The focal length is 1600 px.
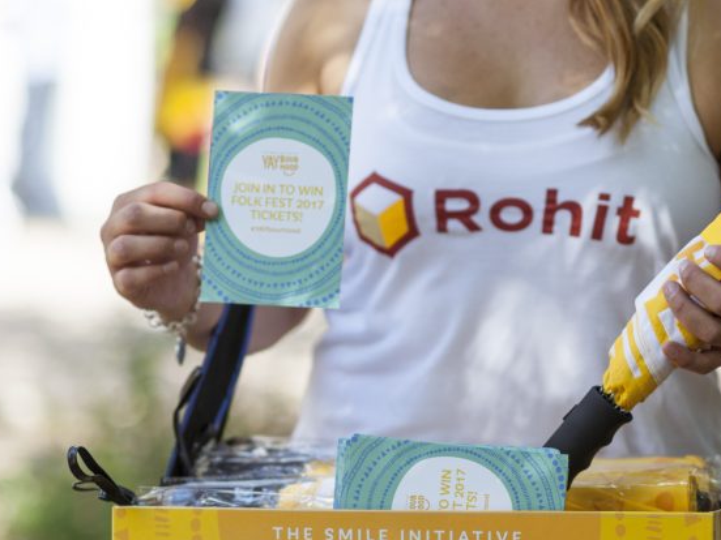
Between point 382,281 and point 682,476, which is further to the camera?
point 382,281

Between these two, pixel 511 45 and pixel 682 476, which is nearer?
pixel 682 476

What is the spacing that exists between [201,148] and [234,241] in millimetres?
9507

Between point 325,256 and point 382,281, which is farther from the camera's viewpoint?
point 382,281

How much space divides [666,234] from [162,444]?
3319 mm

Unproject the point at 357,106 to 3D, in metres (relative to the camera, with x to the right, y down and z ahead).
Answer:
(0.00, -0.17, 1.65)

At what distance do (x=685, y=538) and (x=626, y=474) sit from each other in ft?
0.69

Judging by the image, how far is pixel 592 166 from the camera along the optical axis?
158 cm

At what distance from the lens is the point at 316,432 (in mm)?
1734

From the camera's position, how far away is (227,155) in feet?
4.63

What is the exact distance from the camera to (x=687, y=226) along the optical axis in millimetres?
1600

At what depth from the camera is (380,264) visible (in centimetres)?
166

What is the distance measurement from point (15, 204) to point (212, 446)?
11113mm

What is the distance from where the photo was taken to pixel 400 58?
1.65 m

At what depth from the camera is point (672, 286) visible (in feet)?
4.22

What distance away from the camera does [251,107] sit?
1.40 m

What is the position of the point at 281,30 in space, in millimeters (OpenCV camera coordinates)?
(-88, -267, 1799)

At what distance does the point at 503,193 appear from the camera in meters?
1.60

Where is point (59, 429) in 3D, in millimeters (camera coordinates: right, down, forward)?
(-1195, 634, 6306)

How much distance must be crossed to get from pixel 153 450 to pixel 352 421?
312 cm

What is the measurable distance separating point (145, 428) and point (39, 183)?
7950 mm
